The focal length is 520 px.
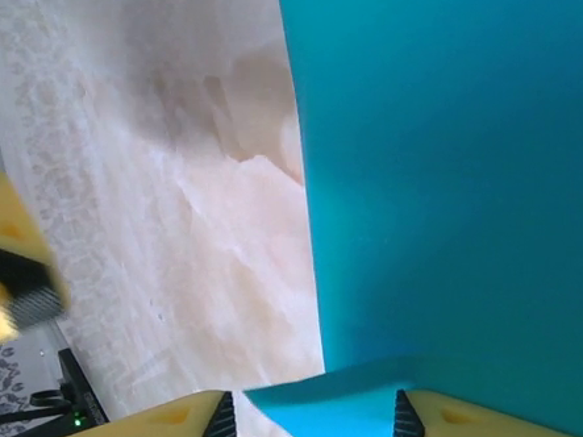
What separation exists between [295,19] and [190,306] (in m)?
0.120

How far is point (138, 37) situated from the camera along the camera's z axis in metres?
0.169

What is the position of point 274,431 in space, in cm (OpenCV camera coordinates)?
(-0.5, 6.4, 15.5)

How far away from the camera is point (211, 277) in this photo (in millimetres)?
167

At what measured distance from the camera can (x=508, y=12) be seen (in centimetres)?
6.5

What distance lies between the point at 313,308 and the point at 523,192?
63 millimetres

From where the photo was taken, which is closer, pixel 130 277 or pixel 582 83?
pixel 582 83

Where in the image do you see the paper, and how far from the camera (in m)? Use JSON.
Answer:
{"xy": [511, 136], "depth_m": 0.069}

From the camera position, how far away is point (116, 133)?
0.214 meters

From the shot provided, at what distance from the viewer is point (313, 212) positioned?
11.1 cm

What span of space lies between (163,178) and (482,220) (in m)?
0.128

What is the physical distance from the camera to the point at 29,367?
71.6cm

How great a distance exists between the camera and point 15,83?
391mm

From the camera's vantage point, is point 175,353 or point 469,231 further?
point 175,353

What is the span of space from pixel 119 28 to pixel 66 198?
0.592 feet

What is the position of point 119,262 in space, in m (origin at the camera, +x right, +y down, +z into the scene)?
(-0.085, 0.022, 0.261)

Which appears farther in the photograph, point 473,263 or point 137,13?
point 137,13

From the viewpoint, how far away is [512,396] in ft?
0.257
